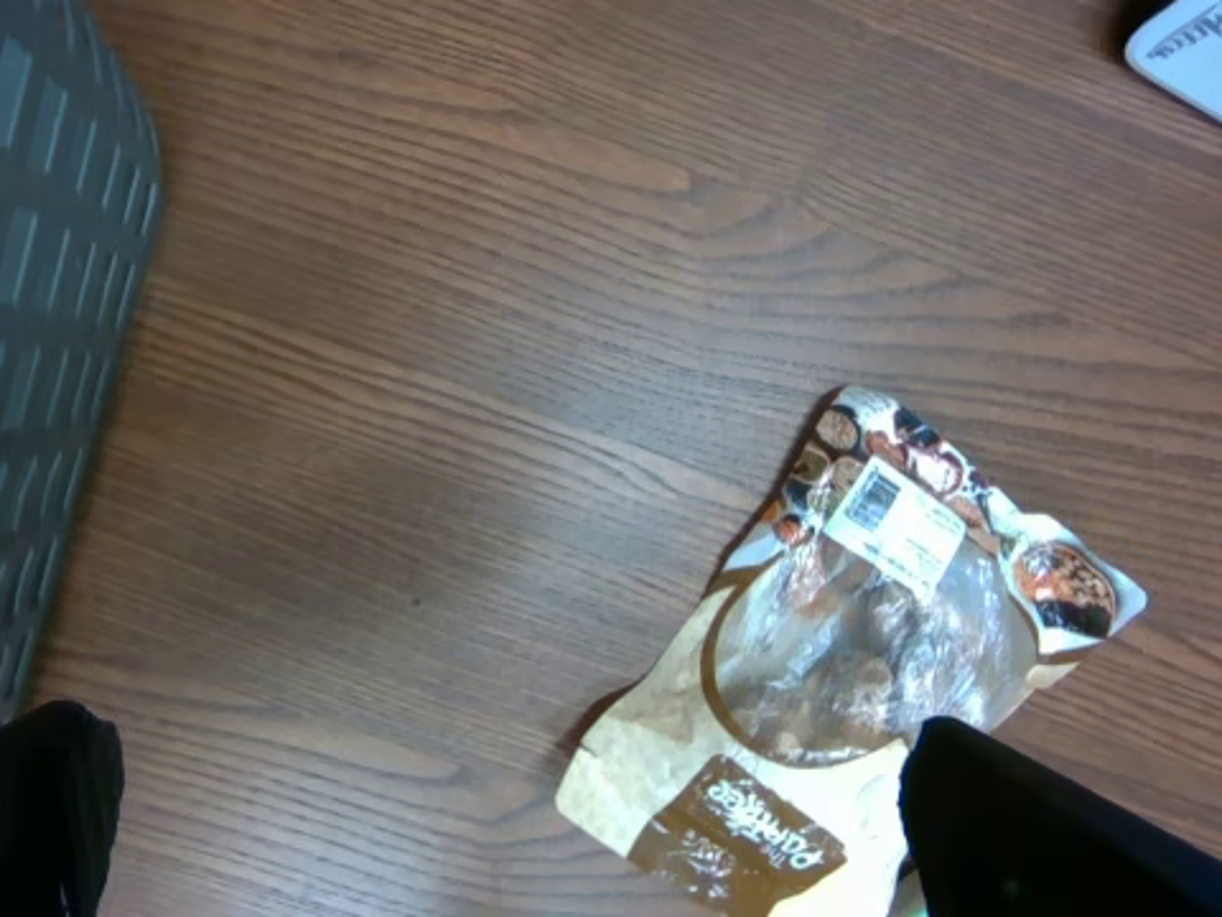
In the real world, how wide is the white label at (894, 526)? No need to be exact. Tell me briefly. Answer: The white label at (894, 526) has a width of 0.05 m.
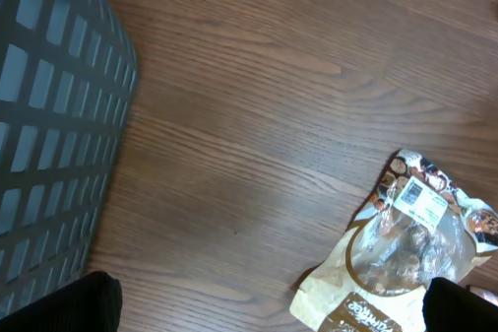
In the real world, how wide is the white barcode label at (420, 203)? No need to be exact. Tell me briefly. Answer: The white barcode label at (420, 203) has a width of 0.05 m.
